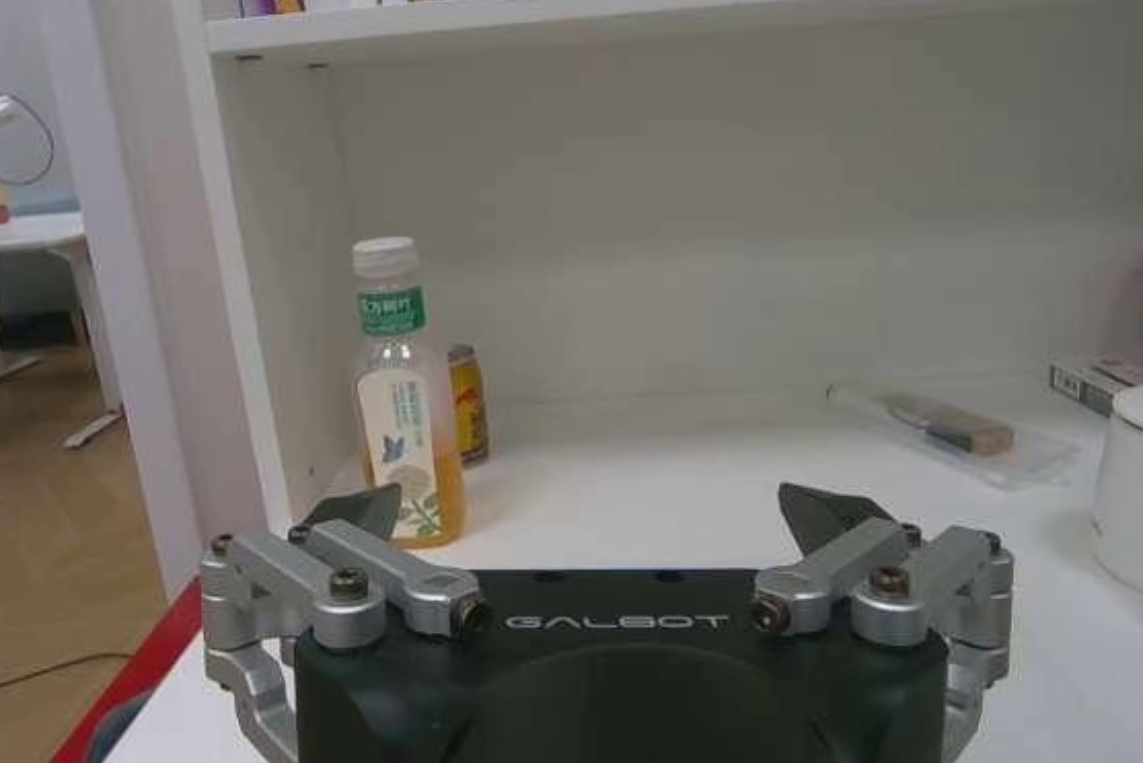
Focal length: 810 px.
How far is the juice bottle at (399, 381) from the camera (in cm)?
53.3
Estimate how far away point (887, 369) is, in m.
0.765
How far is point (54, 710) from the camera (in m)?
1.517
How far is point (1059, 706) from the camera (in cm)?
36.3
